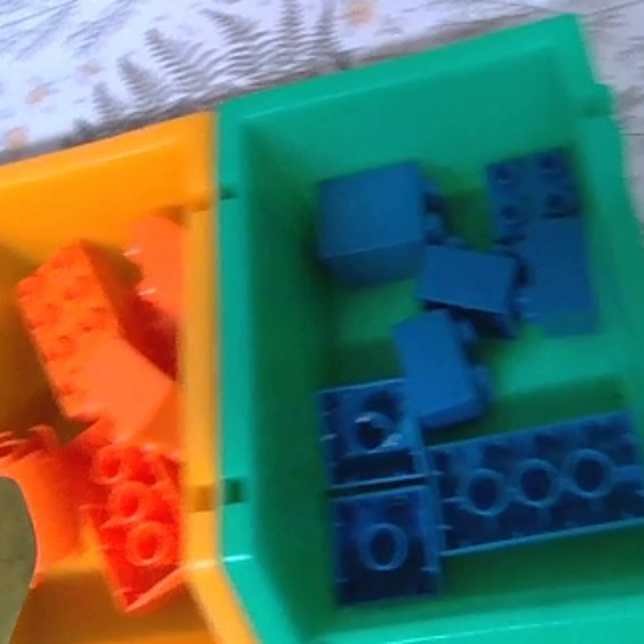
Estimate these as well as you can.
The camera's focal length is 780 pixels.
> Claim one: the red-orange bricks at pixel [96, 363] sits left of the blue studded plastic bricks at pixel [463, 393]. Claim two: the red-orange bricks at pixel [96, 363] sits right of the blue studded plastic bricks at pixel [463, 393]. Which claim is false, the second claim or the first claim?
The second claim
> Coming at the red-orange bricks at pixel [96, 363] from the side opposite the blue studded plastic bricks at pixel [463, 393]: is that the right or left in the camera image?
Left
